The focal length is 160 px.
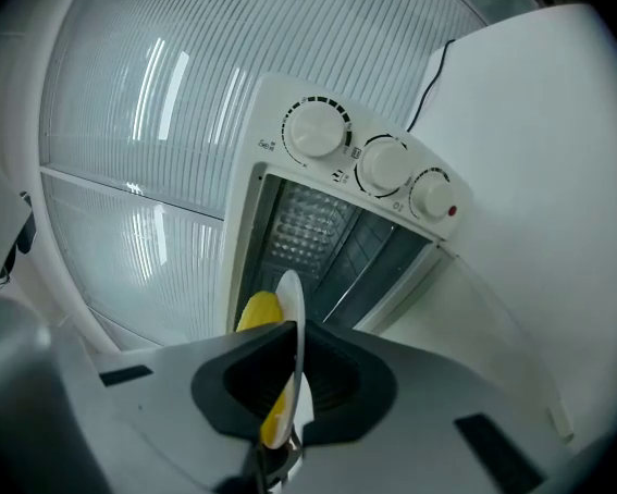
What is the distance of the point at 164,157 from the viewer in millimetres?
315

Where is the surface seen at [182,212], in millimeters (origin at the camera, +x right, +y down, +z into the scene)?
(-370, -98, 398)

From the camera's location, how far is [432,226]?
6.71 inches

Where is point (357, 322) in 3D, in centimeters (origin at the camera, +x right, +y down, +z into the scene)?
(9.5, 14.6, 30.0)

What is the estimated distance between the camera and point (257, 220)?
0.536 feet

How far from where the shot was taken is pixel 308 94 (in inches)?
3.72

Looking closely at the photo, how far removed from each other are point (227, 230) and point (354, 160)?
13.2 cm

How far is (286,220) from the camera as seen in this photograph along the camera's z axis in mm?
416

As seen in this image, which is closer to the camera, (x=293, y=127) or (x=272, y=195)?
(x=293, y=127)

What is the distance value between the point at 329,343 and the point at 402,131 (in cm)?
16.8

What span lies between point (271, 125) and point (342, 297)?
247mm

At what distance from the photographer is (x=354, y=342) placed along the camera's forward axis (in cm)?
7.3

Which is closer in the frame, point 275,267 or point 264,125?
point 264,125

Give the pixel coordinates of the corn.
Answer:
(258,312)

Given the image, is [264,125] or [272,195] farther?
[272,195]

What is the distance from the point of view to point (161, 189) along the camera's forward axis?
14.13 inches

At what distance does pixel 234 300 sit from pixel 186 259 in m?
0.42

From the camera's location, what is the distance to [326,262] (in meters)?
0.49

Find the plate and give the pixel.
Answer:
[292, 299]
